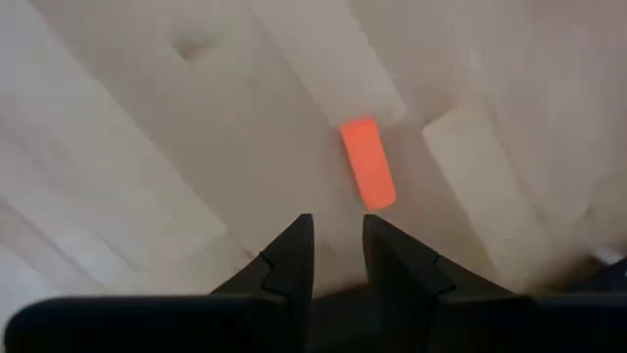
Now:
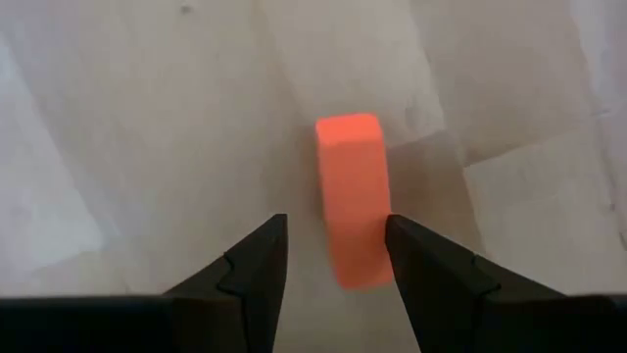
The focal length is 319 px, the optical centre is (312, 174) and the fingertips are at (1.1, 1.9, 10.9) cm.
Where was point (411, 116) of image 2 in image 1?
[388, 112]
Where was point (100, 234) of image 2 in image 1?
[221, 223]
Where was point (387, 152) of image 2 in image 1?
[381, 139]
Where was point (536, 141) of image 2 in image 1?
[456, 107]
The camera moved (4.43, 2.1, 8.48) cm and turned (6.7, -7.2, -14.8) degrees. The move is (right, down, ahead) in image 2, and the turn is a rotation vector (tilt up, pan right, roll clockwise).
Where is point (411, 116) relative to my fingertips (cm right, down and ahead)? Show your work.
Match in image 1: (388, 112)
Lens distortion: small
Without the rotation = (388, 112) rotated by (-6.7, 7.2, 14.8) degrees = (439, 175)
Disparity in y = 175 − 116 = 59 px
Pixels from centre = 175 − 174 = 1 px
Depth = (focal length × move down − pixels from centre × move ahead) ÷ disparity = (319 × 2.1 − 1 × 8.48) ÷ 59 = (669.9 − 8.48) ÷ 59 = 661.42 ÷ 59 = 11.2 cm
Right of the camera = (x − centre x) × depth ÷ focal length = (411 − 312) × 11.2 ÷ 319 = 3.5 cm
Down from the camera = (y − centre y) × depth ÷ focal length = (116 − 174) × 11.2 ÷ 319 = -2.0 cm
From the fingertips = (right, down, depth) − fingertips = (3.5, -2.0, 11.2) − (1.1, 1.9, 10.9) = (2.4, -3.9, 0.3) cm
Between the fingers? no
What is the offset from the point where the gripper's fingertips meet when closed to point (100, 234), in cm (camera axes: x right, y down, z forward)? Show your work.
Match in image 1: (221, 223)
Lens distortion: small
Without the rotation = (221, 223) rotated by (-6.7, 7.2, 14.8) degrees = (247, 240)
Disparity in x = 247 − 100 = 147 px
Pixels from centre = 247 − 312 = -65 px
Depth = (focal length × move right − pixels from centre × move ahead) ÷ disparity = (319 × 4.43 − (-65) × 8.48) ÷ 147 = (1413.17 − (-551.2)) ÷ 147 = 1964.37 ÷ 147 = 13.4 cm
Right of the camera = (x − centre x) × depth ÷ focal length = (100 − 312) × 13.4 ÷ 319 = -8.9 cm
Down from the camera = (y − centre y) × depth ÷ focal length = (234 − 174) × 13.4 ÷ 319 = 2.5 cm
From the fingertips = (right, down, depth) − fingertips = (-8.9, 2.5, 13.4) − (1.1, 1.9, 10.9) = (-10.0, 0.6, 2.5) cm
Between the fingers? no
